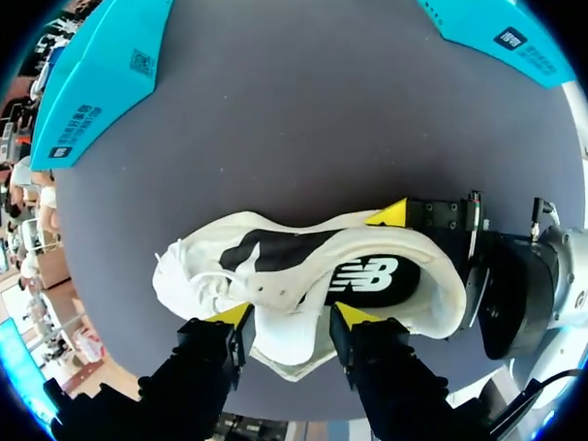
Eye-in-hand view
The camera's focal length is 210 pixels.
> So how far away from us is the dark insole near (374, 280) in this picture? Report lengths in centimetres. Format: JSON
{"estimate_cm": 16.0}
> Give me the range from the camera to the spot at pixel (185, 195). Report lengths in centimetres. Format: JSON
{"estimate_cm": 21.6}
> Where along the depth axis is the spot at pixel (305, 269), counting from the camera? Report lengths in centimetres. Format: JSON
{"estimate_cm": 11.5}
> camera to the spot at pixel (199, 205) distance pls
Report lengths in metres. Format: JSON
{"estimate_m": 0.215}
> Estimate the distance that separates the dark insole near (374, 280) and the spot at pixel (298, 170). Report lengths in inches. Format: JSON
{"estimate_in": 4.8}
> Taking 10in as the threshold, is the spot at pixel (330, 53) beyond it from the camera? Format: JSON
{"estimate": false}
